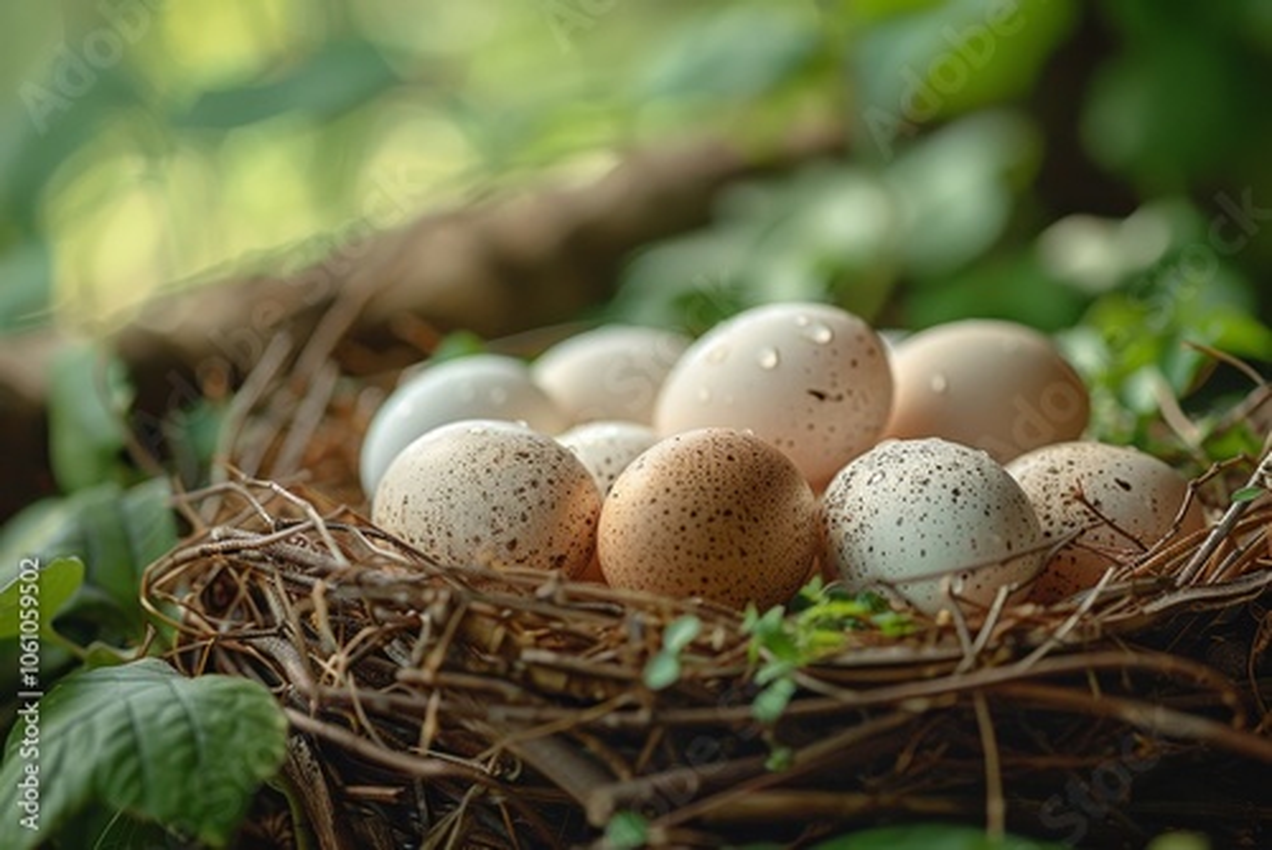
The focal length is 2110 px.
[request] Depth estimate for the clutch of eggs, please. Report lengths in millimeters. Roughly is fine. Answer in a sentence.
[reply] The distance between the lens and the clutch of eggs is 397 mm.
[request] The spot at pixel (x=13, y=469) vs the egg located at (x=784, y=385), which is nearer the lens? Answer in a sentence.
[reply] Of the spot at pixel (x=13, y=469) and the egg located at (x=784, y=385), nearest the camera position is the egg located at (x=784, y=385).
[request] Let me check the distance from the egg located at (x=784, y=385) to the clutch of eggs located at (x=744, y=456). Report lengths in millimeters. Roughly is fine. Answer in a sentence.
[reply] The distance separating the egg located at (x=784, y=385) and the clutch of eggs located at (x=744, y=456) is roughly 42 mm.
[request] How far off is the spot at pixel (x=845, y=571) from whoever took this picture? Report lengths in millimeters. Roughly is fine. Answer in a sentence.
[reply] From the viewpoint of this photo, the spot at pixel (x=845, y=571) is 401 mm away.
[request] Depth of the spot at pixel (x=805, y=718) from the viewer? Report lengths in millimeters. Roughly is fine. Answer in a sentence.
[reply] The depth at the spot at pixel (x=805, y=718) is 361 mm.
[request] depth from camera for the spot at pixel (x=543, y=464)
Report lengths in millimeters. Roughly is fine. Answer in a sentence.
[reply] By my estimate, the spot at pixel (x=543, y=464) is 408 mm from the camera.
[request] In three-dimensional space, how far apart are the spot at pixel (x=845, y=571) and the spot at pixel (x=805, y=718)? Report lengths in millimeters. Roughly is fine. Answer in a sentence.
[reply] The straight-line distance between the spot at pixel (x=845, y=571) and the spot at pixel (x=805, y=718) is 47 mm.
